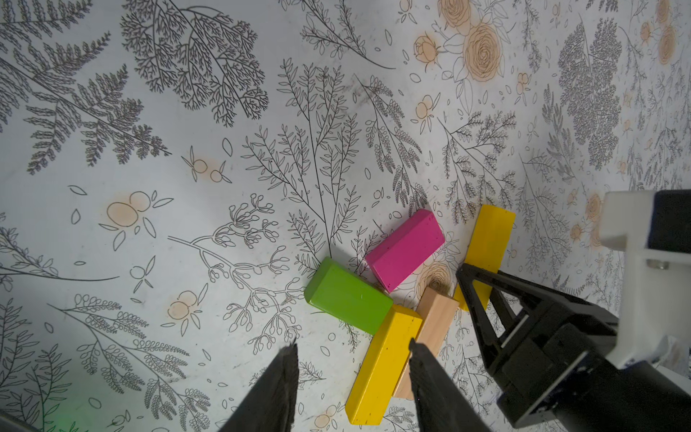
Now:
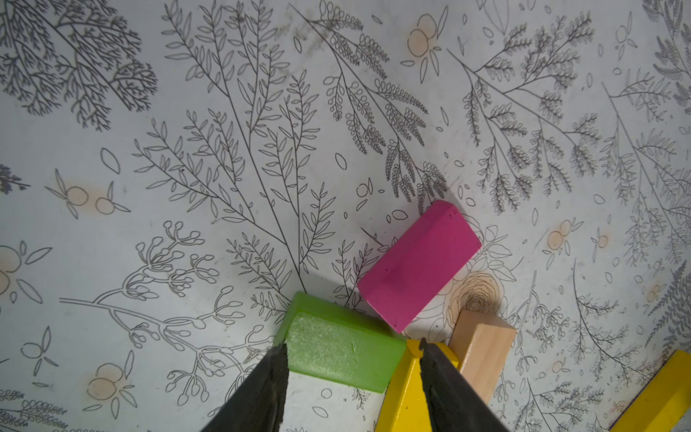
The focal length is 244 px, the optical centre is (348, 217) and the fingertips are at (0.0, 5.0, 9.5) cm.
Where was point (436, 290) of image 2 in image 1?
[413, 269]
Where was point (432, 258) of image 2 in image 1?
[415, 245]
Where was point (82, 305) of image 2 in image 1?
[182, 244]
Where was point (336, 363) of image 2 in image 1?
[344, 311]
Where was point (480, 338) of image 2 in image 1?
[436, 307]
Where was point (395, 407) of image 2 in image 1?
[379, 348]
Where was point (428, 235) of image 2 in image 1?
[413, 230]
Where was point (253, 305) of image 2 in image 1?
[296, 262]
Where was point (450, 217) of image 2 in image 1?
[429, 220]
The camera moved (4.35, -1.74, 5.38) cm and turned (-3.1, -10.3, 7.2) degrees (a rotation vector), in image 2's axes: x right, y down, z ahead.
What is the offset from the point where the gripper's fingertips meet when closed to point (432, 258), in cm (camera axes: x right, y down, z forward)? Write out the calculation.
In image 1: (415, 245)
Lens distortion: small
Without the rotation = (415, 245) rotated by (3.1, 10.3, -7.2) degrees = (467, 221)
Disparity in y = 221 - 258 = -37 px
Pixels from centre = 221 - 217 = 4 px
Depth = (focal length × move down - pixels from centre × move ahead) / disparity = (244 × (-1.74) - 4 × 5.38) / (-37) = (-424.56 - 21.52) / (-37) = -446.08 / (-37) = 12.1 cm
Right of the camera = (x - centre x) × depth / focal length = (432 - 348) × 12.1 / 244 = 4.2 cm
Down from the camera = (y - centre y) × depth / focal length = (258 - 217) × 12.1 / 244 = 2.0 cm
Offset = (right, down, depth) - fingertips = (4.2, 2.0, 12.1) - (0.0, 5.0, 9.5) = (4.2, -3.0, 2.6) cm
If I closed now, would that point be between the fingertips? no
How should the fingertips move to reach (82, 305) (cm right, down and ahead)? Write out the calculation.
In image 1: (182, 244)
Lens distortion: small
Without the rotation = (182, 244) rotated by (3.1, 10.3, -7.2) degrees = (244, 245)
Disparity in x = 244 - 82 = 162 px
Pixels from centre = 244 - 348 = -104 px
Depth = (focal length × move right - pixels from centre × move ahead) / disparity = (244 × 4.35 - (-104) × 5.38) / 162 = (1061.4 - (-559.52)) / 162 = 1620.92 / 162 = 10.0 cm
Right of the camera ≈ -11.0 cm
Down from the camera ≈ 3.4 cm
Offset = (right, down, depth) - fingertips = (-11.0, 3.4, 10.0) - (0.0, 5.0, 9.5) = (-11.0, -1.6, 0.5) cm
If I closed now, would that point be between the fingertips? no
